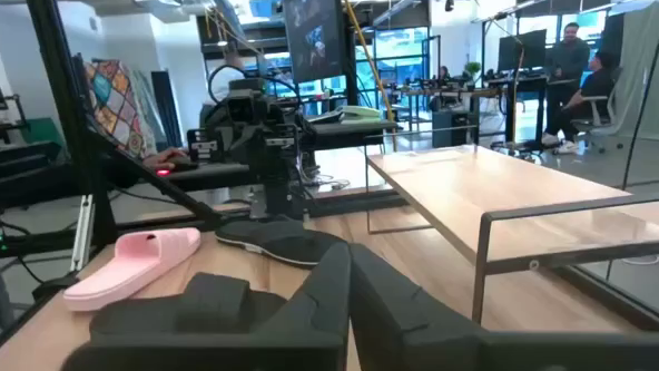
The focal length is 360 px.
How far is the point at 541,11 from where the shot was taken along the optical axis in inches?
159.25

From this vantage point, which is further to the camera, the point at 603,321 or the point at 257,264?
the point at 257,264

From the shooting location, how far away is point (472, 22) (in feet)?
14.683

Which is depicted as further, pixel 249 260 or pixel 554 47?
pixel 554 47

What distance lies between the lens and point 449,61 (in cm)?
461.1

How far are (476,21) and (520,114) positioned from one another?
133.9cm

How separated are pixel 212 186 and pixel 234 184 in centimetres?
6.4

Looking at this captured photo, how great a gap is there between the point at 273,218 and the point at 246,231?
0.086 m

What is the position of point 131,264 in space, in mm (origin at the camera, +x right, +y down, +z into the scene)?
(-313, 125, 559)

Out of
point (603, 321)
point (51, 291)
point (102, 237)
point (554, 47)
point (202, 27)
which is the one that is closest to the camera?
point (603, 321)

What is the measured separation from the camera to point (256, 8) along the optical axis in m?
4.536

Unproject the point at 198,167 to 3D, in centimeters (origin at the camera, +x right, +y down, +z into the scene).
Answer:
(-38.3, -5.2, 104.8)

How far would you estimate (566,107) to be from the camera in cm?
371.1

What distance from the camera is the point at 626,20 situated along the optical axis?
3663 millimetres

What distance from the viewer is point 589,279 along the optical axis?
45.9 cm

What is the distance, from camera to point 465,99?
410.5cm

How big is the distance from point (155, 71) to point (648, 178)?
5040mm

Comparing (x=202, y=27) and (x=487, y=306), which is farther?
(x=202, y=27)

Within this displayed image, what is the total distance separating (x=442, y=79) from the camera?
4.464 m

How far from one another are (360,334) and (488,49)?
198.13 inches

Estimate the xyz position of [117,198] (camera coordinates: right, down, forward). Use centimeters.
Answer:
(-48.5, 3.1, 80.8)

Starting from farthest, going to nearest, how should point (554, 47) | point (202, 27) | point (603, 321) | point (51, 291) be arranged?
point (202, 27)
point (554, 47)
point (51, 291)
point (603, 321)

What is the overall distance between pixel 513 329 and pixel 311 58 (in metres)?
0.985
